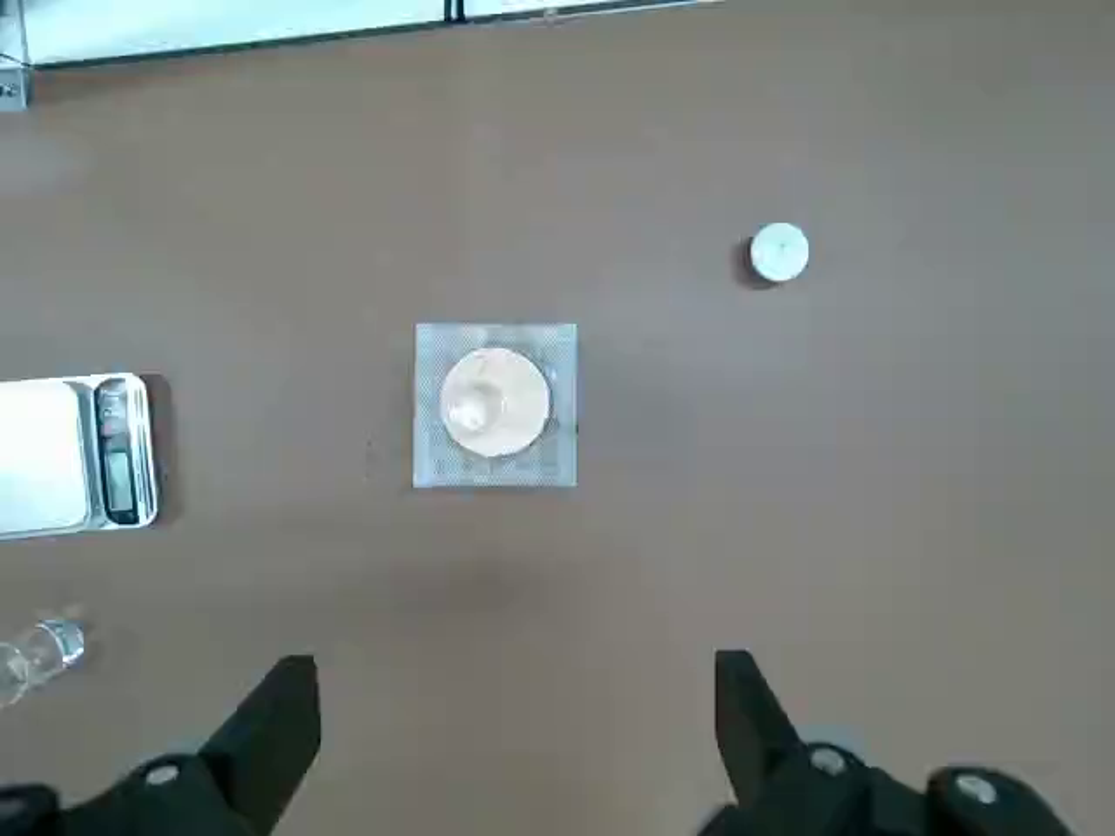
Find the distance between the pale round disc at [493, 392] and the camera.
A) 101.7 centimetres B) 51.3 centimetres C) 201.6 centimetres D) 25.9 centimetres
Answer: B) 51.3 centimetres
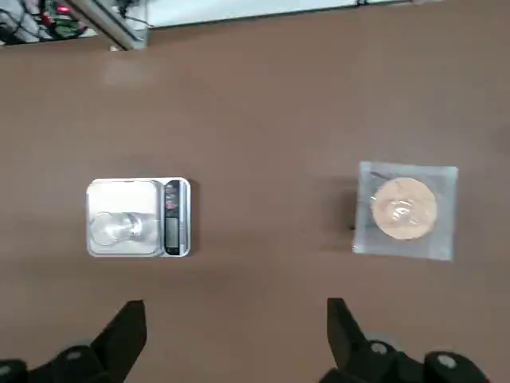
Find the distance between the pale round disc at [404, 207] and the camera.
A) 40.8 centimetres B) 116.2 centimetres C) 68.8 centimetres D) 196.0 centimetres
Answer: A) 40.8 centimetres
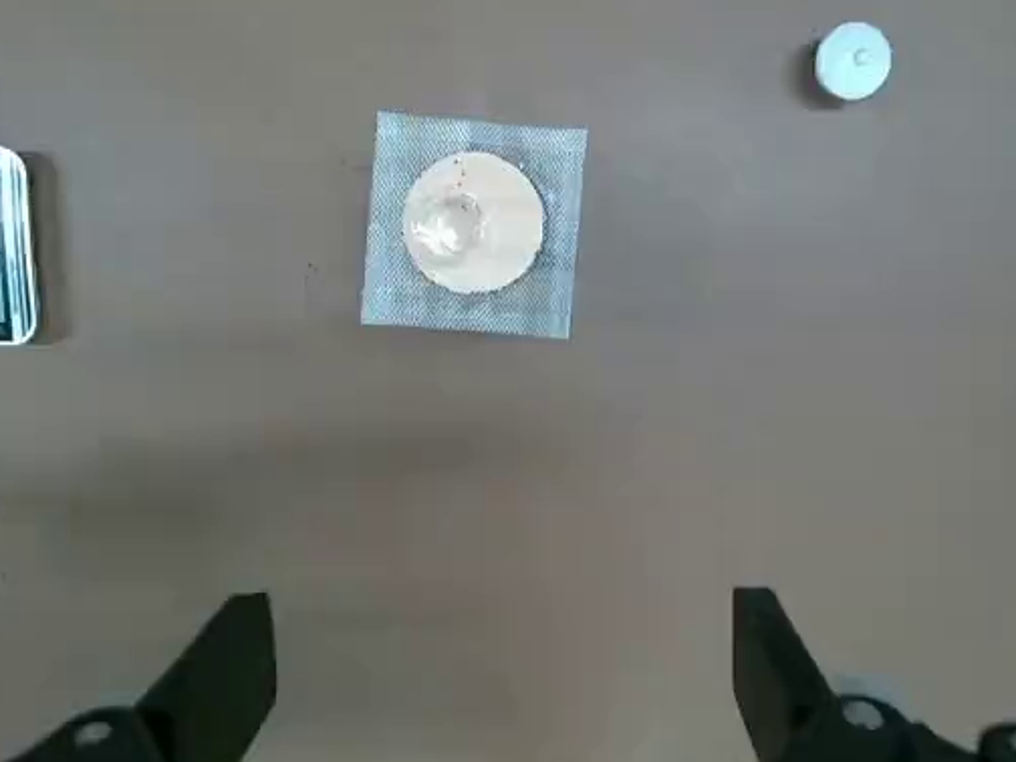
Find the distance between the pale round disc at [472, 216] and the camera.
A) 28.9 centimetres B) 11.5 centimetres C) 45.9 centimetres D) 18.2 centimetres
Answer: C) 45.9 centimetres
